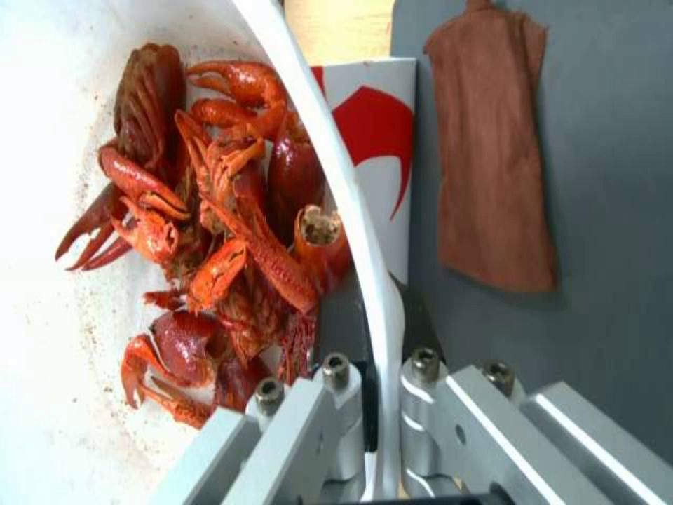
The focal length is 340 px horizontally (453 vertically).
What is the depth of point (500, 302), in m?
0.37
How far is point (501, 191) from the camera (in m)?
0.31
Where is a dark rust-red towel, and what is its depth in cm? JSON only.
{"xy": [484, 53], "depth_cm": 29.5}
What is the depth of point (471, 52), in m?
0.30
